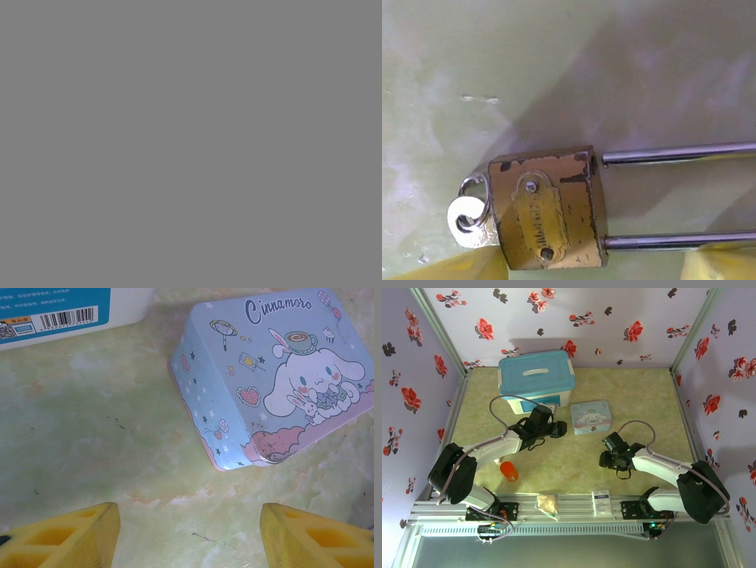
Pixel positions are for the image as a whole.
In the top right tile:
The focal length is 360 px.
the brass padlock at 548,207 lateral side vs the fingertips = left
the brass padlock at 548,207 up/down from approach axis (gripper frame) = 2 centimeters up
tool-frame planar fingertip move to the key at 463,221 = 4 centimeters to the left; 0 centimeters up
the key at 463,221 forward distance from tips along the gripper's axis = 1 centimeter
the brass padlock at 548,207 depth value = 8 centimeters
